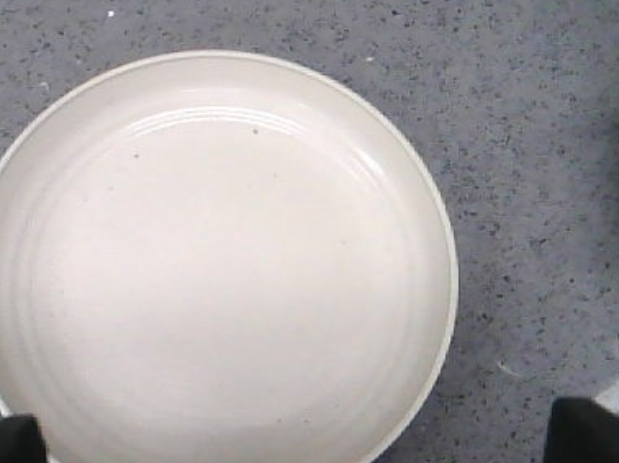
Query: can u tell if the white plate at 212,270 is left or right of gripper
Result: left
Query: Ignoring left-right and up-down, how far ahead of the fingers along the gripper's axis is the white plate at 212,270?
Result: about 223 millimetres
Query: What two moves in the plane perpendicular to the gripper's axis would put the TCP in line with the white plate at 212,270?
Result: left by 32 millimetres and down by 62 millimetres
